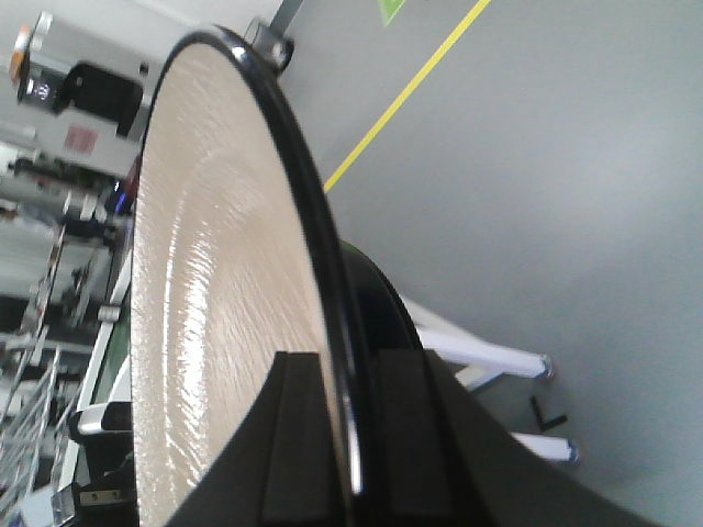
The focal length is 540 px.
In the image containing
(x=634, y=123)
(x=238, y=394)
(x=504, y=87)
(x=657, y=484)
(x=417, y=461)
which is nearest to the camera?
(x=417, y=461)

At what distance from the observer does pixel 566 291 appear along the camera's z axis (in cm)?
133.5

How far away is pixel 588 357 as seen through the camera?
124.0 cm

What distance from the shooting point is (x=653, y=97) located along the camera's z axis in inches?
50.66

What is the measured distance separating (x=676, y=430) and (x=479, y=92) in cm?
118.5

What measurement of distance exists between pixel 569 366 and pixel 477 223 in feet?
1.755

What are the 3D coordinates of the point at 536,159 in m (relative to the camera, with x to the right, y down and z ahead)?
(0.525, -0.241, 1.544)

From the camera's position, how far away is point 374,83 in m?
2.122

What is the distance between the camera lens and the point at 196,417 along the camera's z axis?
0.773 ft

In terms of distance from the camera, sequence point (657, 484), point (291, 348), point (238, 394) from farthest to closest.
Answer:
point (657, 484), point (238, 394), point (291, 348)

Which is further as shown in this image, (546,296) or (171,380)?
(546,296)

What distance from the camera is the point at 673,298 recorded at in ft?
3.668

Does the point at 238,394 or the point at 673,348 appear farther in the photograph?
the point at 673,348

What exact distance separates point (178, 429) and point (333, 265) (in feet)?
0.562

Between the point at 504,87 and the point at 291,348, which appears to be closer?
the point at 291,348

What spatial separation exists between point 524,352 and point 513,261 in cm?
27.9

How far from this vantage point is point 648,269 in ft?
3.871

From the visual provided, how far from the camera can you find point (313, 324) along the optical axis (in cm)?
14.5

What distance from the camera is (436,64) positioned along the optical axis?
6.842ft

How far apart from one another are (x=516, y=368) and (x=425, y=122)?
38.41 inches

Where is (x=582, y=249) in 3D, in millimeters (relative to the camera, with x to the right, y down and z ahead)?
(562, 12, 1327)

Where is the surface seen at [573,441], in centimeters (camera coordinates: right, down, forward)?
(50.0, 44.2, 123.0)

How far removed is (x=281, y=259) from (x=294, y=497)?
10.1cm
